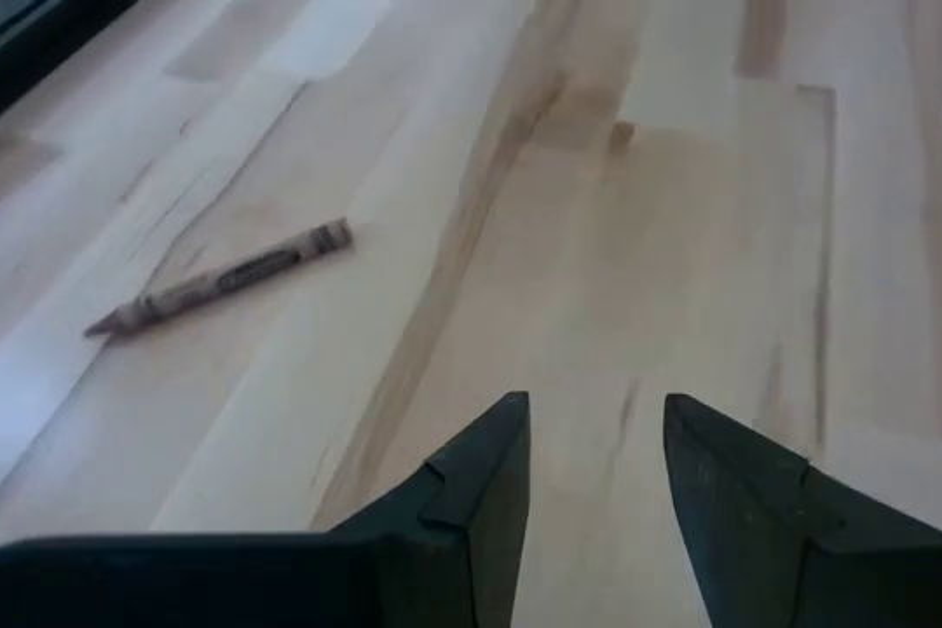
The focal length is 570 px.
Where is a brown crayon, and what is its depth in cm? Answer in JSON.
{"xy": [215, 285], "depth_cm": 19.4}
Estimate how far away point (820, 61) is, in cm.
25.2
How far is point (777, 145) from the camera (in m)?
0.225
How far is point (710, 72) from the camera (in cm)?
25.1
